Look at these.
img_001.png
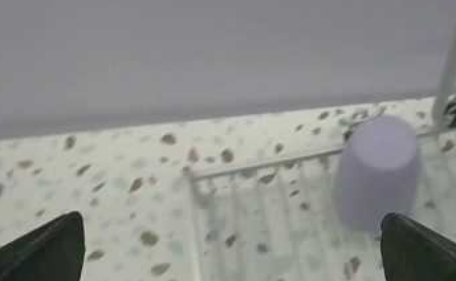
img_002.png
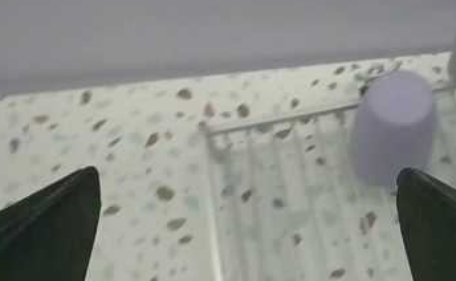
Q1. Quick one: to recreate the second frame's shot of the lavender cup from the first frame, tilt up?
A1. No

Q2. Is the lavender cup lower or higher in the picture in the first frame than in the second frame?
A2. Lower

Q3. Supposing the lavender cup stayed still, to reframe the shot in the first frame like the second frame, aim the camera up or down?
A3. Down

